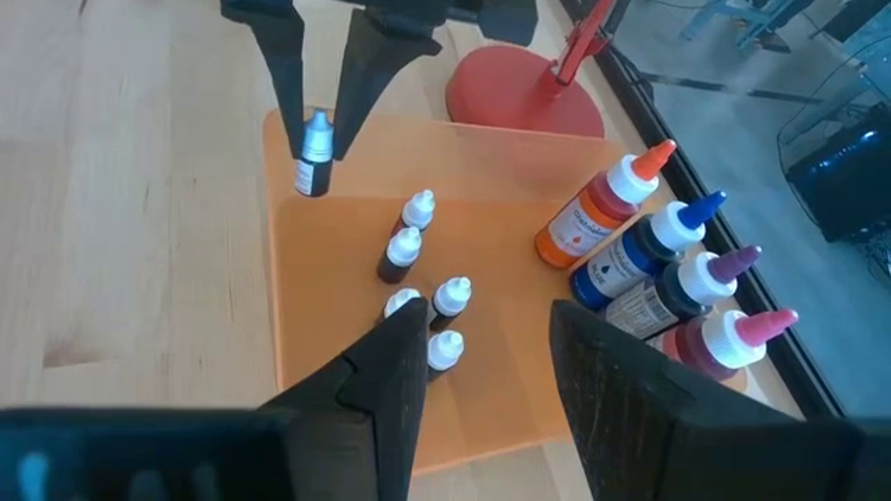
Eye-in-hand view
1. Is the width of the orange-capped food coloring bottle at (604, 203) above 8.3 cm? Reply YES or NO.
NO
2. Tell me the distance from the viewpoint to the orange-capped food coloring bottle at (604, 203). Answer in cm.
That's 29.2 cm.
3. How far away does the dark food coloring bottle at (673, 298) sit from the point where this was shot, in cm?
26.7 cm.
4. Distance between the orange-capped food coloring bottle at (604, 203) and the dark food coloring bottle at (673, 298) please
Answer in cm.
Roughly 7.1 cm.
